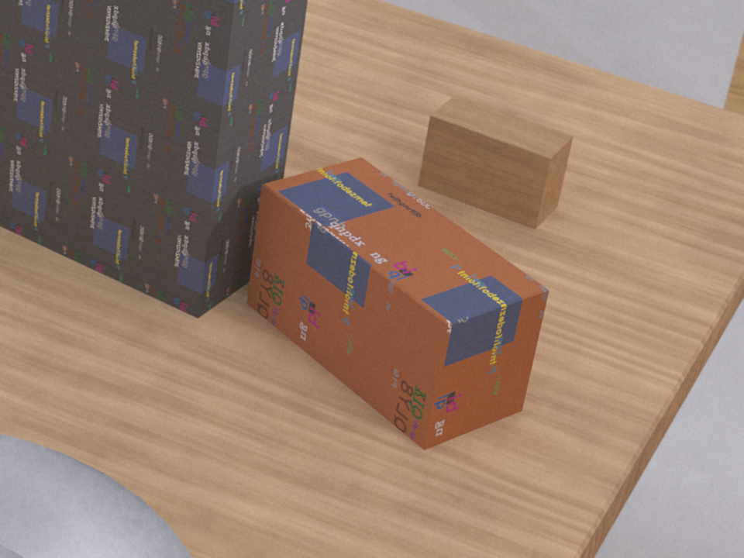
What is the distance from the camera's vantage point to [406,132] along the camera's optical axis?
1143 mm

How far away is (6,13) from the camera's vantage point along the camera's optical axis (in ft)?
3.06

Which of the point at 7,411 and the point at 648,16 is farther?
the point at 648,16

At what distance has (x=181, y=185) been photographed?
0.92m

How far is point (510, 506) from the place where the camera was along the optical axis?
0.86m

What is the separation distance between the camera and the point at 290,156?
3.603ft

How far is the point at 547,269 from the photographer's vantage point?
103.4 centimetres

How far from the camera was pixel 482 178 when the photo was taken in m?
1.07

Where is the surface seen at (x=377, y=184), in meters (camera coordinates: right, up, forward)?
(0.002, 0.045, 0.942)

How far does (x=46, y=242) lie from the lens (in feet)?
3.21

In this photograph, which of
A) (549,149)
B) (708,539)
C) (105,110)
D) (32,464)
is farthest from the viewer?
(708,539)

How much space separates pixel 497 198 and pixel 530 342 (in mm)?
190

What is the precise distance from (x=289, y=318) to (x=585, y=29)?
2.13 meters

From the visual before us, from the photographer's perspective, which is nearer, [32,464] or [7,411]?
[32,464]

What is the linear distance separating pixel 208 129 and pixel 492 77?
1.193ft

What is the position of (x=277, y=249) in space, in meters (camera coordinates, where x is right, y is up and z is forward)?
(-0.045, 0.014, 0.931)

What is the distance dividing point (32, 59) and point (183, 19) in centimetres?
9.7
